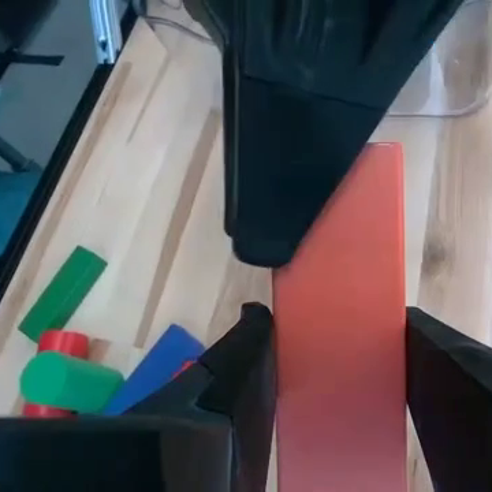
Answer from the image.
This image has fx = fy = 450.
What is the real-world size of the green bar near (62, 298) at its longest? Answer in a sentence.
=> Judging from the image, the green bar near (62, 298) is about 7.3 cm long.
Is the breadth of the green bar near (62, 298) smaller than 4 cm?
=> Yep.
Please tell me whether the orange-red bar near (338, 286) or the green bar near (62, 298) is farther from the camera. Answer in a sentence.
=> Out of the orange-red bar near (338, 286) and the green bar near (62, 298), the one further from the camera is the green bar.
